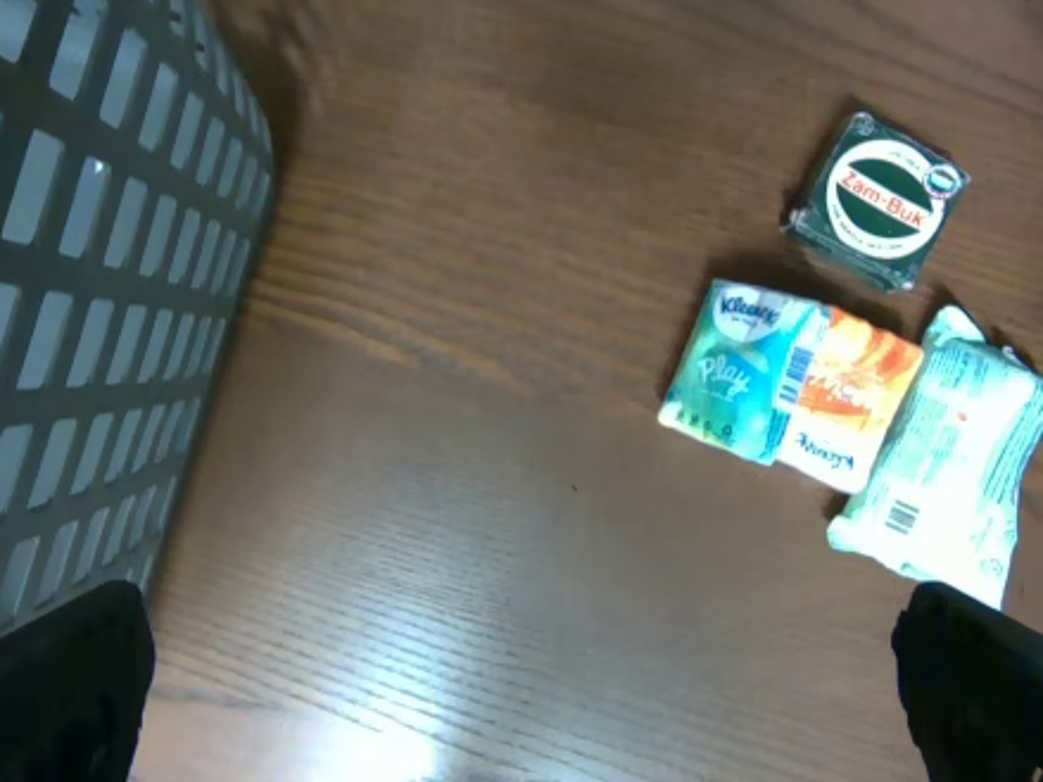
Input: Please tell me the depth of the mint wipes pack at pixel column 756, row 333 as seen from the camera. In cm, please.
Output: 34.2 centimetres, roughly.
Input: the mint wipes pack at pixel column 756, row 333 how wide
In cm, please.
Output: roughly 5.3 centimetres
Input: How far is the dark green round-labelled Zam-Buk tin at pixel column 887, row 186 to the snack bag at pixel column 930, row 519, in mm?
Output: roughly 155 millimetres
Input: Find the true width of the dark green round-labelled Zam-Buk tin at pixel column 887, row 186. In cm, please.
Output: Just about 6.4 centimetres.
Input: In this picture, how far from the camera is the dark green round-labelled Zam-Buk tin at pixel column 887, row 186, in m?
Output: About 0.360 metres.
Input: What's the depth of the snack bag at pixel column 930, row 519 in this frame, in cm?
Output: Depth: 34.8 centimetres.
